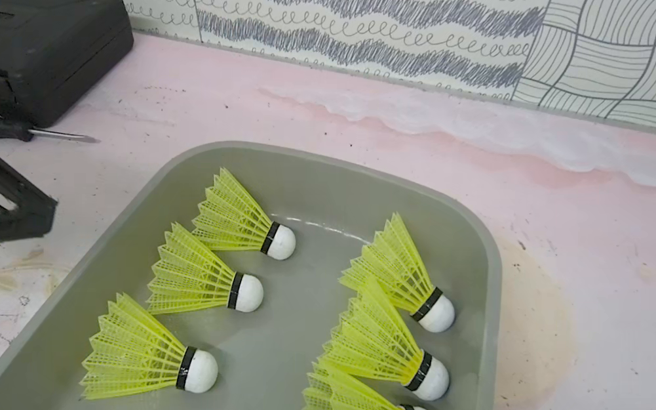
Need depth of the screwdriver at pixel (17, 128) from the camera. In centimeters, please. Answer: 43.7
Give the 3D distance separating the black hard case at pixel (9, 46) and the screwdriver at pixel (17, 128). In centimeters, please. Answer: 8.4
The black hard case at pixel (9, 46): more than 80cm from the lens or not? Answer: No
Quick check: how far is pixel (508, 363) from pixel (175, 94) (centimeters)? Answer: 43.0
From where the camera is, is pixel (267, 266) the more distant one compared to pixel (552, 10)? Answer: No
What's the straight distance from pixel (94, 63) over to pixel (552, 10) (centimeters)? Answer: 49.9
